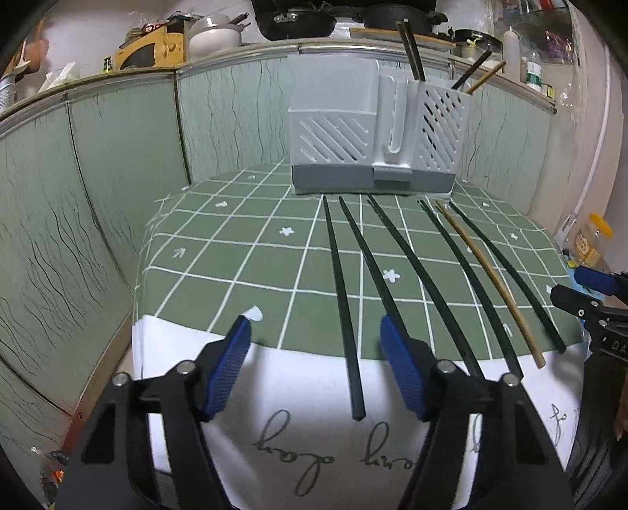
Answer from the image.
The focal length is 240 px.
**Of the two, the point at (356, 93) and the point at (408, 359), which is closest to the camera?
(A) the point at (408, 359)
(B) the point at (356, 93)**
(A)

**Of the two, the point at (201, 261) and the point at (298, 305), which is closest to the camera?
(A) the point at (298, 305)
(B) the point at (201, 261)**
(A)

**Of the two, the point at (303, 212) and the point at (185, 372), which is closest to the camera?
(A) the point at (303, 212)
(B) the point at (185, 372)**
(B)

